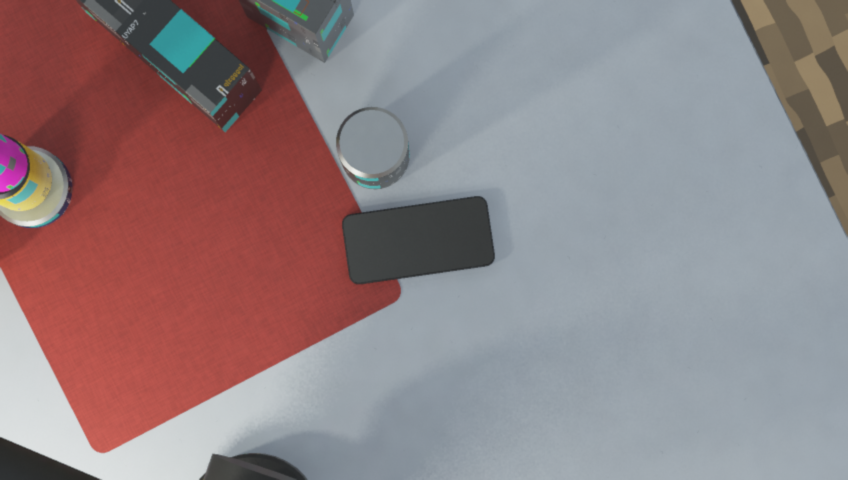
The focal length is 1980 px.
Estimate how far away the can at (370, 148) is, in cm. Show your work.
Actual size ≈ 7.4 cm
Edge pixels: (336, 148), (408, 148)
Apparent size = 408 - 336 = 72 px
Distance from the camera = focal length · actual size / apparent size = 1980 · 7.4 / 72 = 203.5 cm
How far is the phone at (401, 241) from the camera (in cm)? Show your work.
Actual size ≈ 15.7 cm
Edge pixels: (345, 250), (490, 229)
Apparent size = √((490 - 345)² + (250 - 229)²) = 147 px
Distance from the camera = focal length · actual size / apparent size = 1980 · 15.7 / 147 = 211.5 cm
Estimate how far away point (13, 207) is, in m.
2.057
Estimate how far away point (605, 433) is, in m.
2.109
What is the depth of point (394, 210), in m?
2.122
